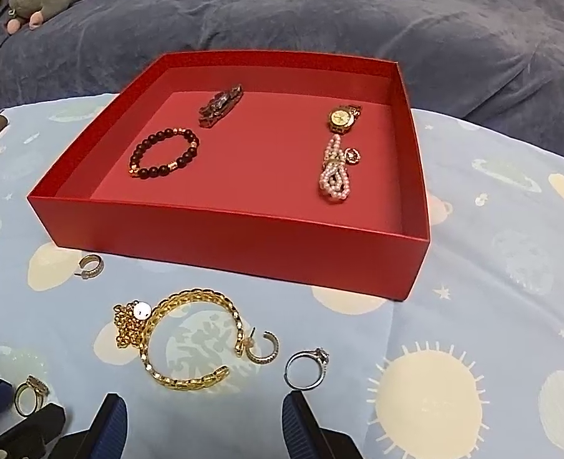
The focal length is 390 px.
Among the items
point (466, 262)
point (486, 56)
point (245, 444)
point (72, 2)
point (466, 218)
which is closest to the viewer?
point (245, 444)

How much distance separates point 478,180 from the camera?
11.29 inches

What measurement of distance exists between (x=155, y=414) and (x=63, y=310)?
95 millimetres

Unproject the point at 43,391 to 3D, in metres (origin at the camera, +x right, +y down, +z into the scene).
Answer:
(-0.129, 0.087, 0.167)

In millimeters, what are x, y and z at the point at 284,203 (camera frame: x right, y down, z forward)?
(2, -18, 267)

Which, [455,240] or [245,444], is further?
[455,240]

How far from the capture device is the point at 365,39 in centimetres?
69.3

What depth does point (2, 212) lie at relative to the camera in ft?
0.908

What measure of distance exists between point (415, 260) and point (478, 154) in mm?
190

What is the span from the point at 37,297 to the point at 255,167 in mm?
186

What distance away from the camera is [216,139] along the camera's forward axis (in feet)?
1.072

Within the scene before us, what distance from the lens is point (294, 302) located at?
0.212m

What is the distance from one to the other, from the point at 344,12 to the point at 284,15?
120 millimetres

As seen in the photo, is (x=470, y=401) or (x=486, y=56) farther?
(x=486, y=56)

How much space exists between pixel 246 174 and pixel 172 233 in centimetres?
9.9

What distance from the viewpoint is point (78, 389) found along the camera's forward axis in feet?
0.559

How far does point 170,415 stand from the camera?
0.539 ft

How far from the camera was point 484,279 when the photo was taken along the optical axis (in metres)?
0.222

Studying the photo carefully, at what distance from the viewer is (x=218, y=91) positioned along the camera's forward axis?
0.392 meters

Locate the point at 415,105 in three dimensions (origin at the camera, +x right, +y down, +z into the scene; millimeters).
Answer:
(279, -257, 727)

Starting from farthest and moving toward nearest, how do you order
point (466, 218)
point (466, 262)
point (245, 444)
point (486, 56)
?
point (486, 56) > point (466, 218) > point (466, 262) > point (245, 444)

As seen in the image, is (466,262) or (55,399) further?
(466,262)

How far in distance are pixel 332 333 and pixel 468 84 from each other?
69.8cm
